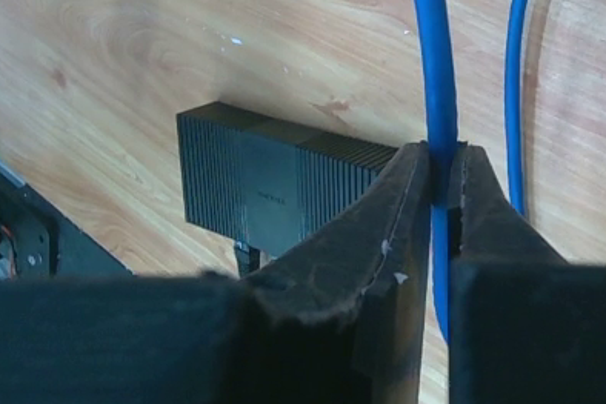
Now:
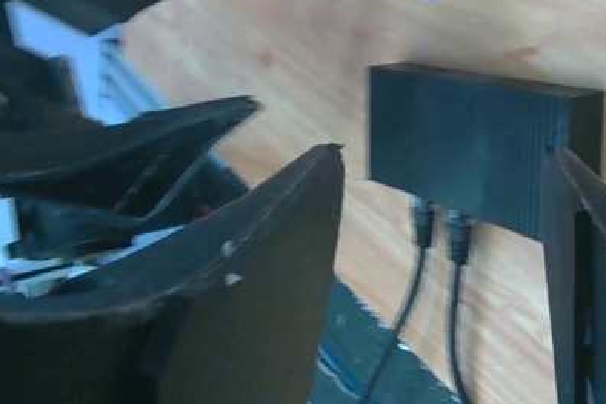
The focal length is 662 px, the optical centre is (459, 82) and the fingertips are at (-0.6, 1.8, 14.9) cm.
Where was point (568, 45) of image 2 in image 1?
[375, 105]
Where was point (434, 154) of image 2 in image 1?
[251, 204]
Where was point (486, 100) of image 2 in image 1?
[300, 161]
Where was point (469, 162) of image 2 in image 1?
[286, 215]
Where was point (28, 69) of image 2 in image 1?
out of view
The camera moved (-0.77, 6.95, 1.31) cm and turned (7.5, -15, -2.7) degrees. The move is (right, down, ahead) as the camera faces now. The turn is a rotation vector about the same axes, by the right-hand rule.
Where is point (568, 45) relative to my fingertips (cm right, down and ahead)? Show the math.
In image 1: (375, 105)
Lens distortion: small
Corrected for the turn = (375, 105) rotated by (-7.5, 15, 2.7) degrees = (546, 193)
Shift in y = 193 - 45 = 148 px
Pixels from centre = 193 - 82 = 111 px
Depth = (focal length · move down - pixels from centre · move ahead) / shift = (662 · 6.95 - 111 · 1.31) / 148 = (4600.9 - 145.41) / 148 = 4455.49 / 148 = 30.1 cm
Right of the camera = (x - centre x) · depth / focal length = (568 - 459) · 30.1 / 662 = 5.0 cm
Down from the camera = (y - centre y) · depth / focal length = (45 - 82) · 30.1 / 662 = -1.7 cm
Offset = (right, down, depth) - fingertips = (5.0, -1.7, 30.1) - (-0.6, 1.8, 14.9) = (5.6, -3.5, 15.2) cm
If I closed now, would that point be between the fingertips? no
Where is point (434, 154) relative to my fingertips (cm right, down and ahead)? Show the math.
In image 1: (251, 204)
Lens distortion: small
Corrected for the turn = (251, 204) rotated by (-7.5, 15, 2.7) degrees = (420, 283)
Shift in y = 283 - 154 = 129 px
Pixels from centre = 283 - 82 = 201 px
Depth = (focal length · move down - pixels from centre · move ahead) / shift = (662 · 6.95 - 201 · 1.31) / 129 = (4600.9 - 263.31) / 129 = 4337.59 / 129 = 33.6 cm
Right of the camera = (x - centre x) · depth / focal length = (434 - 459) · 33.6 / 662 = -1.3 cm
Down from the camera = (y - centre y) · depth / focal length = (154 - 82) · 33.6 / 662 = 3.7 cm
Offset = (right, down, depth) - fingertips = (-1.3, 3.7, 33.6) - (-0.6, 1.8, 14.9) = (-0.7, 1.9, 18.7) cm
If I closed now, would that point be between the fingertips? no
